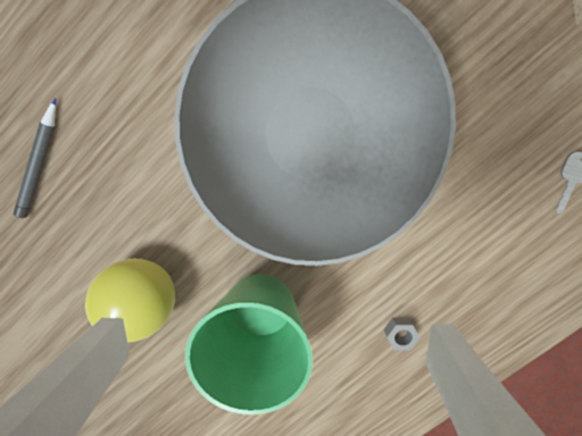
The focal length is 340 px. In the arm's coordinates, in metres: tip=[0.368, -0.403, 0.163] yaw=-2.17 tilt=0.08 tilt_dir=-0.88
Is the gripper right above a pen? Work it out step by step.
Pen: pixel (35, 162)
Going straight down, the gripper lands at: (287, 226)
Error right in the picture ≈ -0.207 m
Error up in the picture ≈ 0.050 m
Picture right, in the arm's axes = (cos(yaw), sin(yaw)) = (cos(-2.17), sin(-2.17)) = (-0.564, -0.826)
Picture up, in the arm's axes = (-sin(yaw), cos(yaw)) = (0.826, -0.564)
Move = error right × picture right + error up × picture up = -0.207 × (-0.564, -0.826) + 0.050 × (0.826, -0.564) = (0.158, 0.143) m
Target = tip + move = (0.368, -0.403) + (0.158, 0.143) = (0.526, -0.260) m
Distance to move = √(0.158² + 0.143²) = 0.213 m
Lined up (within 0.02 m)? 0.213 ≥ 0.02, so no
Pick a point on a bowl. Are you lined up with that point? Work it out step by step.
Bowl: pixel (315, 125)
Going straight down, the gripper lands at: (287, 226)
Error right in the picture ≈ 0.023 m
Error up in the picture ≈ 0.078 m
Picture right, in the arm's axes = (cos(yaw), sin(yaw)) = (cos(-2.17), sin(-2.17)) = (-0.564, -0.826)
Picture up, in the arm's axes = (-sin(yaw), cos(yaw)) = (0.826, -0.564)
Move = error right × picture right + error up × picture up = 0.023 × (-0.564, -0.826) + 0.078 × (0.826, -0.564) = (0.051, -0.063) m
Target = tip + move = (0.368, -0.403) + (0.051, -0.063) = (0.419, -0.466) m
Distance to move = √(0.051² + (-0.063)²) = 0.081 m
Lined up (within 0.02 m)? 0.081 ≥ 0.02, so no
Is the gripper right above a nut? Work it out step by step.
Nut: pixel (405, 340)
Going straight down, the gripper lands at: (287, 226)
Error right in the picture ≈ 0.108 m
Error up in the picture ≈ -0.115 m
Picture right, in the arm's axes = (cos(yaw), sin(yaw)) = (cos(-2.17), sin(-2.17)) = (-0.564, -0.826)
Picture up, in the arm's axes = (-sin(yaw), cos(yaw)) = (0.826, -0.564)
Move = error right × picture right + error up × picture up = 0.108 × (-0.564, -0.826) + (-0.115) × (0.826, -0.564) = (-0.156, -0.024) m
Target = tip + move = (0.368, -0.403) + (-0.156, -0.024) = (0.212, -0.427) m
Distance to move = √((-0.156)² + (-0.024)²) = 0.158 m
Lined up (within 0.02 m)? 0.158 ≥ 0.02, so no
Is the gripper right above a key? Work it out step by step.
Key: pixel (572, 177)
Going straight down, the gripper lands at: (287, 226)
Error right in the picture ≈ 0.235 m
Error up in the picture ≈ 0.035 m
Picture right, in the arm's axes = (cos(yaw), sin(yaw)) = (cos(-2.17), sin(-2.17)) = (-0.564, -0.826)
Picture up, in the arm's axes = (-sin(yaw), cos(yaw)) = (0.826, -0.564)
Move = error right × picture right + error up × picture up = 0.235 × (-0.564, -0.826) + 0.035 × (0.826, -0.564) = (-0.104, -0.214) m
Target = tip + move = (0.368, -0.403) + (-0.104, -0.214) = (0.264, -0.617) m
Distance to move = √((-0.104)² + (-0.214)²) = 0.238 m
Lined up (within 0.02 m)? 0.238 ≥ 0.02, so no
